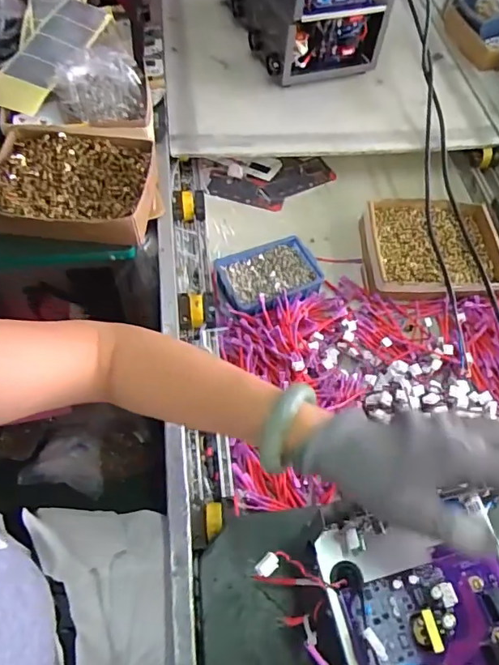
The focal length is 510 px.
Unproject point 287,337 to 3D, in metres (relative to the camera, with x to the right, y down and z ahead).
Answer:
(0.055, 0.007, 0.720)

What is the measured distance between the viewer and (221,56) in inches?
41.31

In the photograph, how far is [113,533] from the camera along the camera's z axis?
63.4cm

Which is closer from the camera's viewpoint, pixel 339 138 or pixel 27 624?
pixel 27 624

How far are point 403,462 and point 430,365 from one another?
0.441 metres

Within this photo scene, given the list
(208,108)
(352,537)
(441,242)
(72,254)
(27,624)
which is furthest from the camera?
(208,108)

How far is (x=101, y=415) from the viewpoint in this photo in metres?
1.330

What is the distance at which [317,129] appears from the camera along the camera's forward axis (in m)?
0.946

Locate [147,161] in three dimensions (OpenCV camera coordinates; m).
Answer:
(-0.155, -0.259, 0.778)

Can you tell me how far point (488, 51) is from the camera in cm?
101.7

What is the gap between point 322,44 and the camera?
0.977 m

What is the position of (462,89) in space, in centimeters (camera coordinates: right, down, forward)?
(44.2, -50.4, 103.7)

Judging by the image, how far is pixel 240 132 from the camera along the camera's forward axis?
36.81 inches

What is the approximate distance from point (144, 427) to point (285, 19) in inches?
37.60

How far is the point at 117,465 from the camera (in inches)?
51.17

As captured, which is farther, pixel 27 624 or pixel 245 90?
pixel 245 90

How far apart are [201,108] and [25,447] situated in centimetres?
90.2

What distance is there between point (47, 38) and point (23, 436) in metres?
0.860

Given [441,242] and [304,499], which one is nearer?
[304,499]

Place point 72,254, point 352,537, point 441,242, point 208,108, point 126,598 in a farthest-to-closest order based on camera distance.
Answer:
point 208,108 > point 441,242 > point 72,254 > point 126,598 > point 352,537

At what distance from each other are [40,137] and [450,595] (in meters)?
0.787

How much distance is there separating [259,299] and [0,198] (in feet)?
1.249

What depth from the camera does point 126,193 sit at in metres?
0.751
